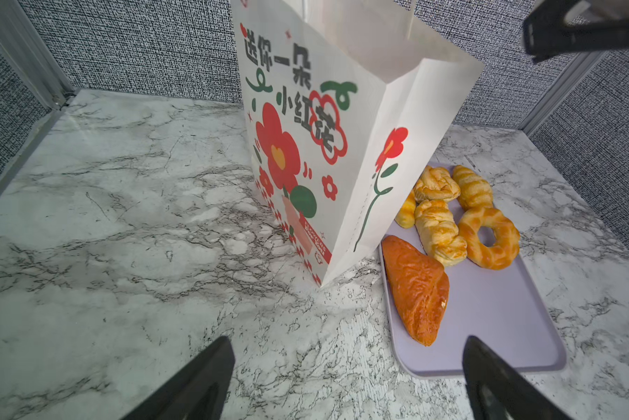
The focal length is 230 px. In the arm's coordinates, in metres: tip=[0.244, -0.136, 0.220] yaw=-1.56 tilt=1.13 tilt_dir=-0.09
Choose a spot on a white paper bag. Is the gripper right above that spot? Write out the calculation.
White paper bag: pixel (357, 85)
Going straight down, the gripper lands at: (301, 388)
Gap right in the picture ~ -0.002 m
Gap up in the picture ~ 0.122 m
Picture right, in the arm's axes = (cos(yaw), sin(yaw)) = (cos(-1.56), sin(-1.56)) = (0.011, -1.000)
Picture up, in the arm's axes = (-sin(yaw), cos(yaw)) = (1.000, 0.011)
Move = gap right * picture right + gap up * picture up = -0.002 * (0.011, -1.000) + 0.122 * (1.000, 0.011) = (0.122, 0.003) m
Goal = tip + move = (0.244, -0.136) + (0.122, 0.003) = (0.366, -0.133) m
Distance to move = sqrt(0.122**2 + 0.003**2) = 0.122 m
Lined up (within 0.02 m)? 0.122 >= 0.02, so no
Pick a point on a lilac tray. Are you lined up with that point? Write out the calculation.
Lilac tray: pixel (494, 309)
Going straight down, the gripper lands at: (301, 388)
Gap right in the picture ~ 0.287 m
Gap up in the picture ~ 0.096 m
Picture right, in the arm's axes = (cos(yaw), sin(yaw)) = (cos(-1.56), sin(-1.56)) = (0.011, -1.000)
Picture up, in the arm's axes = (-sin(yaw), cos(yaw)) = (1.000, 0.011)
Move = gap right * picture right + gap up * picture up = 0.287 * (0.011, -1.000) + 0.096 * (1.000, 0.011) = (0.099, -0.286) m
Goal = tip + move = (0.244, -0.136) + (0.099, -0.286) = (0.343, -0.422) m
Distance to move = sqrt(0.099**2 + (-0.286)**2) = 0.303 m
Lined up (within 0.02 m)? 0.303 >= 0.02, so no
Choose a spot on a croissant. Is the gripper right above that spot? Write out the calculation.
Croissant: pixel (443, 245)
Going straight down, the gripper lands at: (301, 388)
Gap right in the picture ~ 0.199 m
Gap up in the picture ~ 0.171 m
Picture right, in the arm's axes = (cos(yaw), sin(yaw)) = (cos(-1.56), sin(-1.56)) = (0.011, -1.000)
Picture up, in the arm's axes = (-sin(yaw), cos(yaw)) = (1.000, 0.011)
Move = gap right * picture right + gap up * picture up = 0.199 * (0.011, -1.000) + 0.171 * (1.000, 0.011) = (0.173, -0.197) m
Goal = tip + move = (0.244, -0.136) + (0.173, -0.197) = (0.417, -0.333) m
Distance to move = sqrt(0.173**2 + (-0.197)**2) = 0.262 m
Lined up (within 0.02 m)? 0.262 >= 0.02, so no
